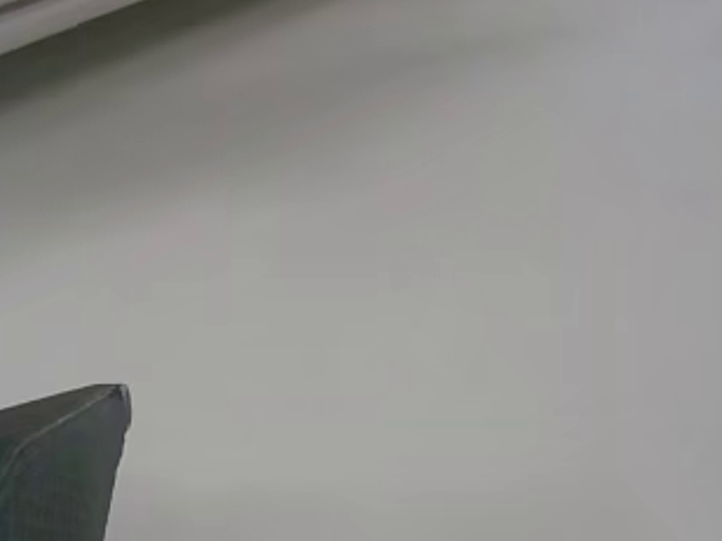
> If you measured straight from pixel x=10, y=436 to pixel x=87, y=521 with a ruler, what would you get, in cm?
Somewhere around 1.5 centimetres.
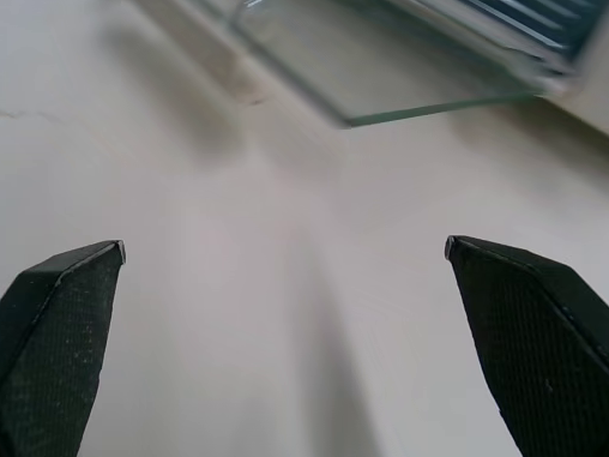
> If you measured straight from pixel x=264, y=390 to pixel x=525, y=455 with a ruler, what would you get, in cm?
Somewhere around 8.3 centimetres.
